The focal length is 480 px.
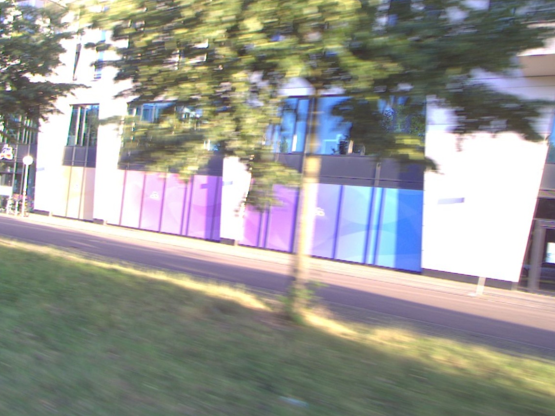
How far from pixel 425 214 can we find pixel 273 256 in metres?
6.28

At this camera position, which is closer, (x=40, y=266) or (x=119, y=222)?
(x=40, y=266)

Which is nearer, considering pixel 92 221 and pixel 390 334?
pixel 390 334

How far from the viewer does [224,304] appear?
7.03 m

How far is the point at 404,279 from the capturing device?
16.6 meters

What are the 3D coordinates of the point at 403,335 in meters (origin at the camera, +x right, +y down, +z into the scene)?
(1.69, 1.64, 6.38)

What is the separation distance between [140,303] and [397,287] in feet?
30.2

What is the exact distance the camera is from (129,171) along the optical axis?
6.24 metres

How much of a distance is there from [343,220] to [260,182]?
15.1 metres

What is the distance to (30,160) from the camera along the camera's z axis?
32254mm

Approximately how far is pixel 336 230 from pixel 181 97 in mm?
15336

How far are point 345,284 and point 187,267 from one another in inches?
178

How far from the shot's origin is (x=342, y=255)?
66.5ft

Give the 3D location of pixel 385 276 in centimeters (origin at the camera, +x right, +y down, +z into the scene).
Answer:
(383, 233, 1689)

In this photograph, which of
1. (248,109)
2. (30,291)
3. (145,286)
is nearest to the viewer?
(248,109)

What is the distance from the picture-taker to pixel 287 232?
21.7 meters

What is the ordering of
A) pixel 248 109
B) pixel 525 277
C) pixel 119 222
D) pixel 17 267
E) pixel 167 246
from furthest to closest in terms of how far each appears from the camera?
pixel 119 222 → pixel 167 246 → pixel 525 277 → pixel 17 267 → pixel 248 109

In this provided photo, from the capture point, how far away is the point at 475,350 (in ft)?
20.0

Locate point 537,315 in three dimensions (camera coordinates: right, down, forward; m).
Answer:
(6.37, 2.54, 11.71)

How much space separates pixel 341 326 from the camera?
22.4 feet

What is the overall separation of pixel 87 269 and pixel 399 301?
6.99 m

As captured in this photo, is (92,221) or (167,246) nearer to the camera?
(167,246)

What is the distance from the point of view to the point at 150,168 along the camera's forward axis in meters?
5.72
